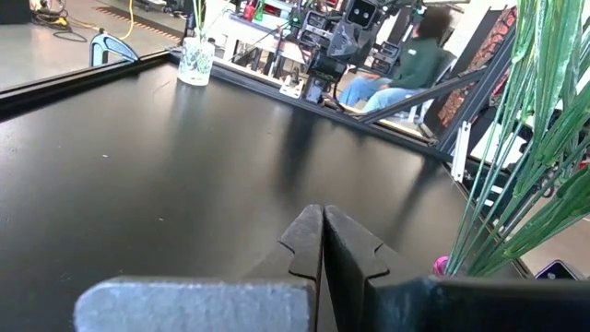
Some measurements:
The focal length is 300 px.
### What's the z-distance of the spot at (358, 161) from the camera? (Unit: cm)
About 57.6 cm.

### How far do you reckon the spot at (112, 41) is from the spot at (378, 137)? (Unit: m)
Roughly 0.610 m.

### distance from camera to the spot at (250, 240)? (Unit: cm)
It's 31.3 cm away.

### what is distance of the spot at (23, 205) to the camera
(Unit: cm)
About 26.2 cm from the camera.

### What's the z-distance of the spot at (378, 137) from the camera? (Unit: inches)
The camera is 29.0 in from the spot at (378, 137).

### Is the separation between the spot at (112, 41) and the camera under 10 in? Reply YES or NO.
NO.

